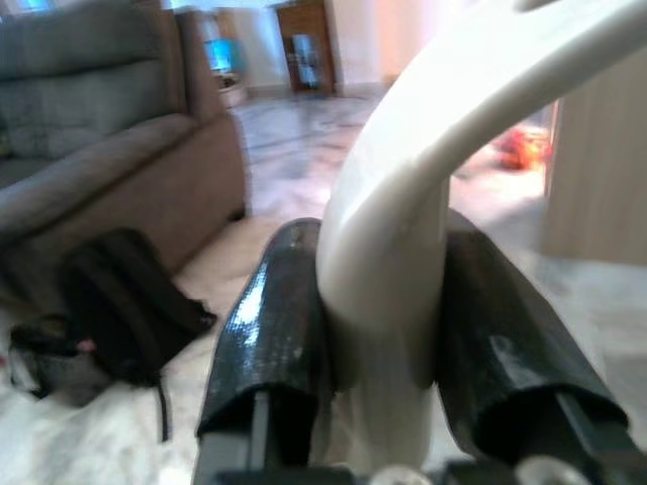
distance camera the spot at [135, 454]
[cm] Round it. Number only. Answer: 98
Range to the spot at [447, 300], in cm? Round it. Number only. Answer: 7
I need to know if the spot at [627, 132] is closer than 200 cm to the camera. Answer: Yes
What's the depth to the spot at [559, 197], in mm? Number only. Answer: 1130
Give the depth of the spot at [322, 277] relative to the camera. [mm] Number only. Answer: 65
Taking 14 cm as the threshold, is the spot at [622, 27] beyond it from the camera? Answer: No
